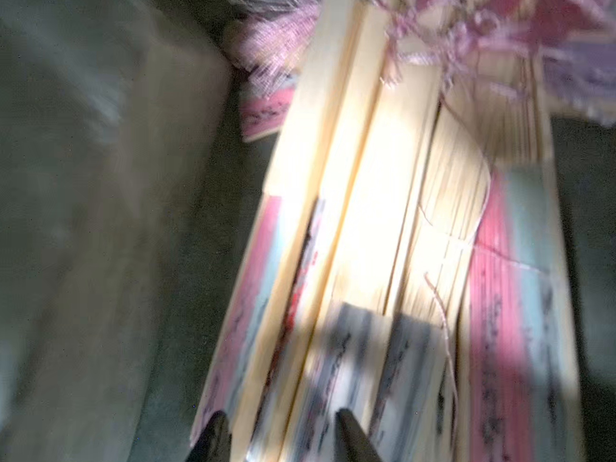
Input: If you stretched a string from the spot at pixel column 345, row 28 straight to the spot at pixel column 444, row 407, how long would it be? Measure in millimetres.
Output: 145 mm
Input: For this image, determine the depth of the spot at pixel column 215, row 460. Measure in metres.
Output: 0.071 m
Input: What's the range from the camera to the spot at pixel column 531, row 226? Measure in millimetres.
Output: 124 mm
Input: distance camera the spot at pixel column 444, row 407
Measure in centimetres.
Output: 11.7 cm
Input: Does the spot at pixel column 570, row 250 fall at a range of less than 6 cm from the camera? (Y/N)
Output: N
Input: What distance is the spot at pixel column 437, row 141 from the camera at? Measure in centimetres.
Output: 13.2 cm
